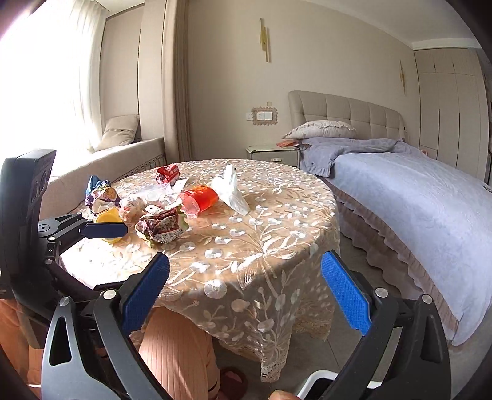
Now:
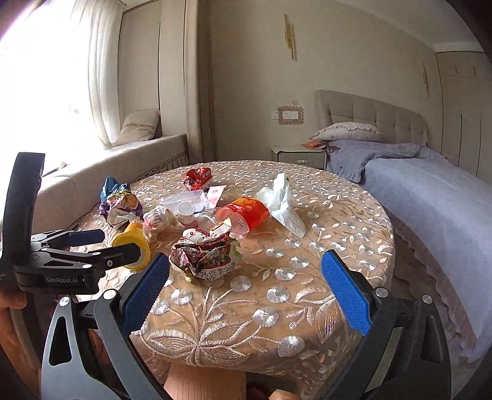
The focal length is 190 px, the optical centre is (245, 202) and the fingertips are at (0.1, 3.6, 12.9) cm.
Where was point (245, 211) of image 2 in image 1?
[197, 195]
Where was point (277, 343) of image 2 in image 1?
[204, 284]
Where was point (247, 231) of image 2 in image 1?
[198, 210]
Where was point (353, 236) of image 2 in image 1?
[292, 214]
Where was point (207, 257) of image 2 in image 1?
[160, 224]
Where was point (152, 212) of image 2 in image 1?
[126, 199]
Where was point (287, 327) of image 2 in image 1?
[214, 273]
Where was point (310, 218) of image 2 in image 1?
[257, 201]
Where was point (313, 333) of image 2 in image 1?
[235, 279]
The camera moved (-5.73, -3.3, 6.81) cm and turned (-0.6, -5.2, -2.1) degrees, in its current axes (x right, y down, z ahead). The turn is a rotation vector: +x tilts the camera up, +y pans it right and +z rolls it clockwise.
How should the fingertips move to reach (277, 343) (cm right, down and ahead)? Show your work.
Same point in image 1: (204, 284)
Lens distortion: too large to triangulate
Estimated depth ≈ 12.5 cm
Right of the camera ≈ 2.7 cm
Down from the camera ≈ 11.9 cm
Offset = (right, down, depth) - fingertips = (2.7, 11.9, 12.5) - (0.1, 3.6, 12.9) = (2.6, 8.3, -0.4) cm
Between the fingers? no
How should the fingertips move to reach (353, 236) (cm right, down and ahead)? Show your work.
Same point in image 1: (292, 214)
Lens distortion: too large to triangulate
Estimated depth ≈ 26.3 cm
Right of the camera ≈ 17.2 cm
Down from the camera ≈ 5.5 cm
Offset = (right, down, depth) - fingertips = (17.2, 5.5, 26.3) - (0.1, 3.6, 12.9) = (17.1, 1.9, 13.4) cm
Between the fingers? no
